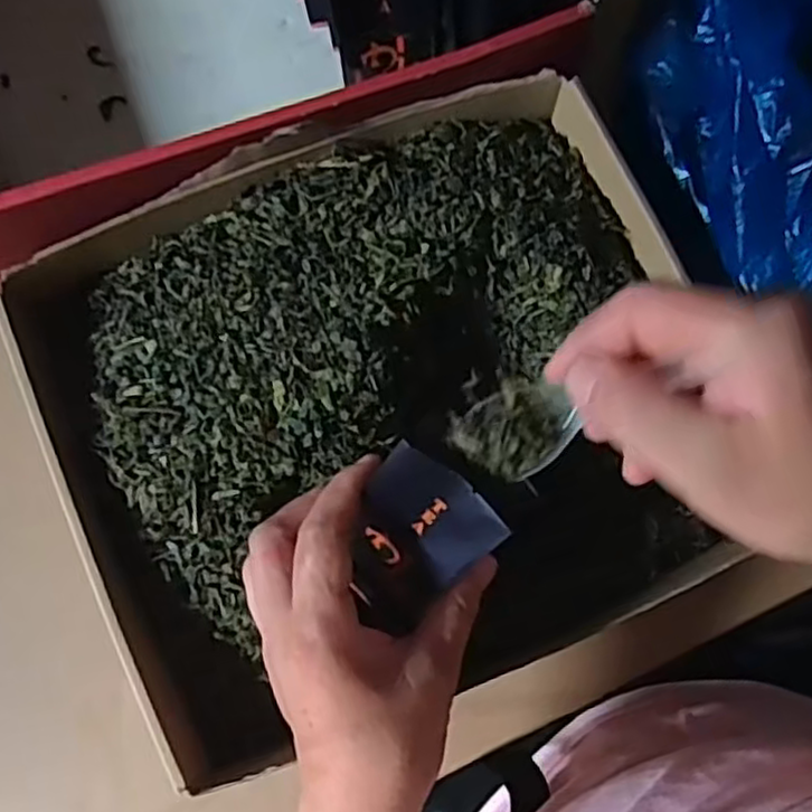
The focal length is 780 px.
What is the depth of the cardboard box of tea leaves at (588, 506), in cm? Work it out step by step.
Edges: (72, 516), (684, 270)
Real size ≈ 34.6 cm
Apparent size = √((684 − 72)² + (516 − 270)²) = 660 px
Depth = focal length × real size / apparent size = 780 × 34.6 / 660 = 40.9 cm
